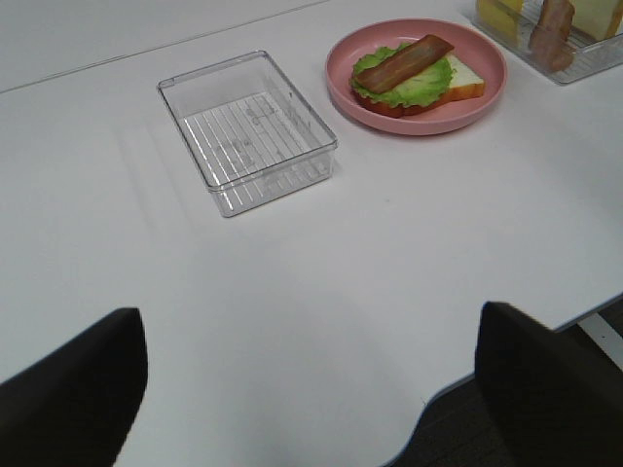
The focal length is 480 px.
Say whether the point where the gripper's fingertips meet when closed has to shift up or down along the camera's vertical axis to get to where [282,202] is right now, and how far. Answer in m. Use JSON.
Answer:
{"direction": "up", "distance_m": 0.041}

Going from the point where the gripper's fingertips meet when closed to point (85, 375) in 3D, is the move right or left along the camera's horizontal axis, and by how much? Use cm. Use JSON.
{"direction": "left", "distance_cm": 4.2}

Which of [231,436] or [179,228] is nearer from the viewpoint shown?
[231,436]

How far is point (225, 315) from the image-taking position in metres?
0.40

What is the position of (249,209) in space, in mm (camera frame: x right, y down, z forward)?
(-59, -3, 474)

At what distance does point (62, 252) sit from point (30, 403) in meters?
0.42

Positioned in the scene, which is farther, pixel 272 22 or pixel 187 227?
pixel 272 22

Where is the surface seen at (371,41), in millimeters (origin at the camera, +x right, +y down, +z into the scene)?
(80, -223, 629)

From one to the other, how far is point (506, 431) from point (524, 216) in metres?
0.38

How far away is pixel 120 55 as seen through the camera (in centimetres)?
66.7

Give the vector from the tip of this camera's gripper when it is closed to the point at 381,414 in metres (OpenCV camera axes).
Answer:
(0.050, 0.111, 0.221)

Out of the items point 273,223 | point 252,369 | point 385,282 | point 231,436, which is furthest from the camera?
point 273,223

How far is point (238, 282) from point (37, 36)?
1.800ft

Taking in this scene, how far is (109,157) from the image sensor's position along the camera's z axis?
0.53 meters

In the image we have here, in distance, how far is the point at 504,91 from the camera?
57.5cm

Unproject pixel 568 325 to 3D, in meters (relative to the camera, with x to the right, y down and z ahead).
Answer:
(0.205, 0.090, 0.386)

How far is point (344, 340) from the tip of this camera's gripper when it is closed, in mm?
269

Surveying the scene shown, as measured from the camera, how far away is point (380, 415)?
0.34 metres

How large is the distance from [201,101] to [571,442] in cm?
54.4

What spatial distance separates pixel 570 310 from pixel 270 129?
348 mm

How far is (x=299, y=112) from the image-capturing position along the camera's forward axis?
523 millimetres

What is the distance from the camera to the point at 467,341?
0.37m

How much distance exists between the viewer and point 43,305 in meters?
0.41

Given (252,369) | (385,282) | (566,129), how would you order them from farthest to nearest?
1. (566,129)
2. (385,282)
3. (252,369)

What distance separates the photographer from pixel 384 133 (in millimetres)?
538

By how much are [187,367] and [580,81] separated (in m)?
0.54

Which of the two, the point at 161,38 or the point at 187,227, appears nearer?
the point at 187,227
